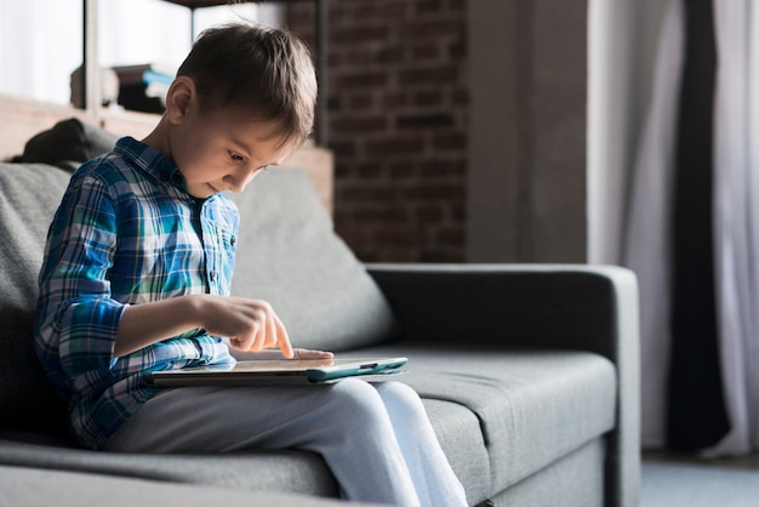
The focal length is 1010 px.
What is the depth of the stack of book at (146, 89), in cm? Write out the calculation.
Endpoints: (116, 76), (173, 76)
Physical span ~ 13.2 cm
Span in the image = 173 - 116 = 57 px
Distance from the camera = focal length * physical span / span in the image = 1010 * 13.2 / 57 = 233.9 cm
